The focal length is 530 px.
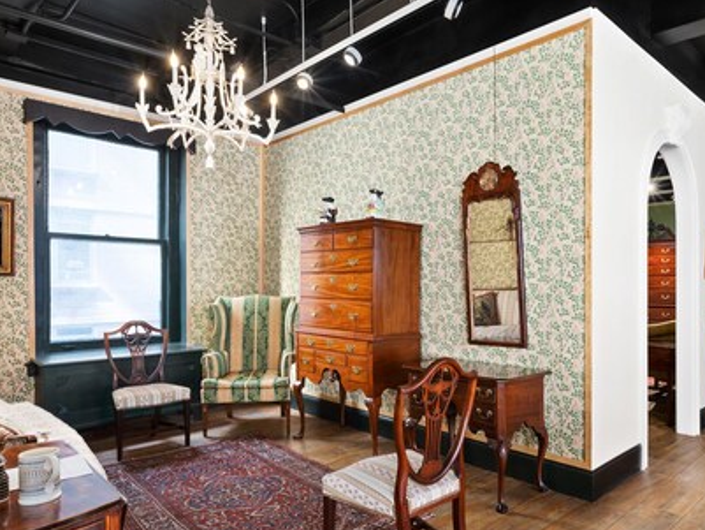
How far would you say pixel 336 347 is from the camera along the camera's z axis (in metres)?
4.61

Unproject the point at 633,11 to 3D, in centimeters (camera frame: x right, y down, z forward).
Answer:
(215, -193, 399)

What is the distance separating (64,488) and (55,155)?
4.35 metres

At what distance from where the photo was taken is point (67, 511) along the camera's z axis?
68.6 inches

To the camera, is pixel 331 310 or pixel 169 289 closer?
pixel 331 310

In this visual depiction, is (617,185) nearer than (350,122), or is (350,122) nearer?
(617,185)

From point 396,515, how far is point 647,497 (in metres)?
2.21

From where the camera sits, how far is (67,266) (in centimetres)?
542

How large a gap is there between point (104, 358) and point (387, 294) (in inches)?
109

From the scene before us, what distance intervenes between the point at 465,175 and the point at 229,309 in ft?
9.43

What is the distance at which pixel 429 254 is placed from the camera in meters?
4.64

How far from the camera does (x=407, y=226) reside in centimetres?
457

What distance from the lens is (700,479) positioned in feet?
12.0

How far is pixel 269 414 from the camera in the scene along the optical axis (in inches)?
228

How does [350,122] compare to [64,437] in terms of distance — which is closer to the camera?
[64,437]

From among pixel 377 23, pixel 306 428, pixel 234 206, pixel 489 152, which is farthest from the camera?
pixel 234 206

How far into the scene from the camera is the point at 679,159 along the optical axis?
4785 millimetres

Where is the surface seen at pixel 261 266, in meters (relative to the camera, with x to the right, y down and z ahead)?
(-1.11, 0.03, 6.63)

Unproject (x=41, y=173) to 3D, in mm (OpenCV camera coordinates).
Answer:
(-2915, -852, 5244)

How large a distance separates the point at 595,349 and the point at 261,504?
243 cm

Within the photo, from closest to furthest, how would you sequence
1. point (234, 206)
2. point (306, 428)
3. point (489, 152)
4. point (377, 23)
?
1. point (377, 23)
2. point (489, 152)
3. point (306, 428)
4. point (234, 206)

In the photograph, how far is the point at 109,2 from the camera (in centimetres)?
450

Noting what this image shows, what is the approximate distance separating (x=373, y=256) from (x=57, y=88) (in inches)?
139
